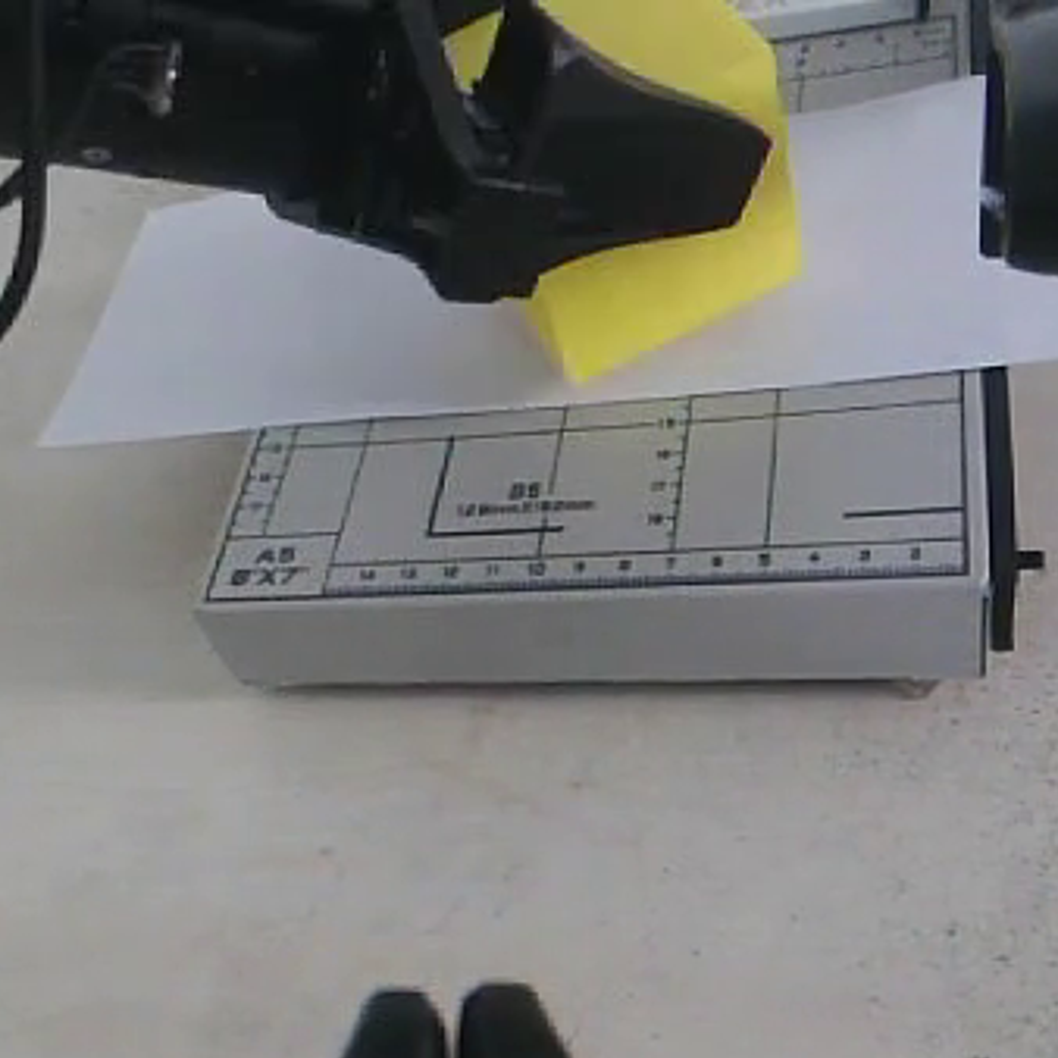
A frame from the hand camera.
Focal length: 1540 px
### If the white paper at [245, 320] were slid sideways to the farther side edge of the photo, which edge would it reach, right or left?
right

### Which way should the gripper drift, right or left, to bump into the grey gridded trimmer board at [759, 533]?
right

